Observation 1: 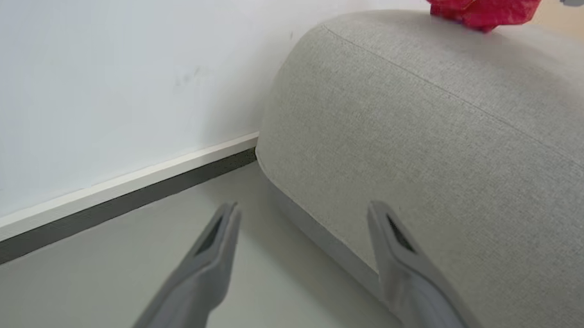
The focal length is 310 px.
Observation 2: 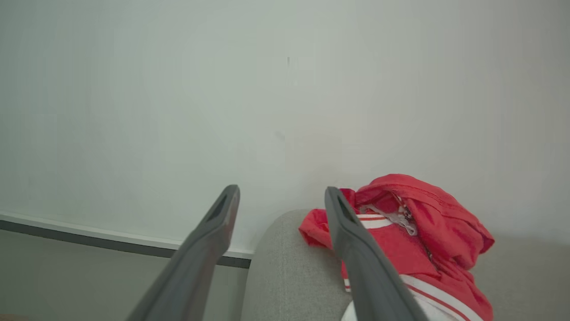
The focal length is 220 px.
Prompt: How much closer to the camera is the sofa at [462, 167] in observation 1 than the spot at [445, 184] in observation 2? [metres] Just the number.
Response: 0.275

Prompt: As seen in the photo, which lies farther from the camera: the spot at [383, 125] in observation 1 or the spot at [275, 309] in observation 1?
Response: spot at [275, 309] in observation 1

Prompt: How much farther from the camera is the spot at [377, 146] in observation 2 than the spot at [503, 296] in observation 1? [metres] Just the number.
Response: 0.232

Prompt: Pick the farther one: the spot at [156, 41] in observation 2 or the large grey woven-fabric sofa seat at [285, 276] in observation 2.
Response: spot at [156, 41] in observation 2

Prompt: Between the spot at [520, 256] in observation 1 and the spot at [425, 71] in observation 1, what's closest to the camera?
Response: spot at [520, 256] in observation 1

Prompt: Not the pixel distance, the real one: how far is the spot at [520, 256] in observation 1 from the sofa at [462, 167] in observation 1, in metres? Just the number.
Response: 0.092

